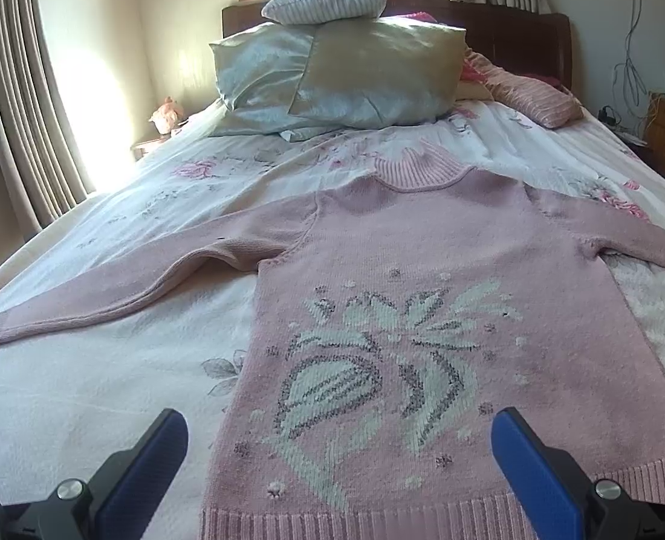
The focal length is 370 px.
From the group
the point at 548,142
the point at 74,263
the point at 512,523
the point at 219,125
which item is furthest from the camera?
the point at 219,125

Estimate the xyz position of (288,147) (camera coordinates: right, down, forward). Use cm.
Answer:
(-11.0, -30.6, 88.6)

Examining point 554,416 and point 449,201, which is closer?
point 554,416

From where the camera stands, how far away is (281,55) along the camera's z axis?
92.8cm

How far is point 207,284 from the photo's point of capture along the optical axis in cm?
42.0

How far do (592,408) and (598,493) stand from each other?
0.266 metres

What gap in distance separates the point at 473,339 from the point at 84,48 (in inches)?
70.71

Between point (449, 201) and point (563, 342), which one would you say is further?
point (449, 201)

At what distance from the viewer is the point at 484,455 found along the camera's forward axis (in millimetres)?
236

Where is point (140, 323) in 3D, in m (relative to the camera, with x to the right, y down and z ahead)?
(-0.211, 0.054, 0.366)

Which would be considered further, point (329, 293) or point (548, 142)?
point (548, 142)

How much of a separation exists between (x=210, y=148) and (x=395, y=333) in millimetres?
711

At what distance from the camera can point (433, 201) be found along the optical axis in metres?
0.526

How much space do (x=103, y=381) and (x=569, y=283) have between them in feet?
1.662

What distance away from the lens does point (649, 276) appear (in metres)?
0.369

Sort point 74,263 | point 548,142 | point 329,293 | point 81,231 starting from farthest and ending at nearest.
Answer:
point 548,142, point 81,231, point 74,263, point 329,293

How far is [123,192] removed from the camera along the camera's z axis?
651 millimetres

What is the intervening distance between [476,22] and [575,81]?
74.6 centimetres

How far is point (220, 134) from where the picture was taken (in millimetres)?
946

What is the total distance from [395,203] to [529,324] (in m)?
0.274

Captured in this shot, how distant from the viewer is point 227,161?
771 mm

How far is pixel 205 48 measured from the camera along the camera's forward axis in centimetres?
170.4

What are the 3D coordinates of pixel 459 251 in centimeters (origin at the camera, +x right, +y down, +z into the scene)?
(15.3, -2.4, 42.9)
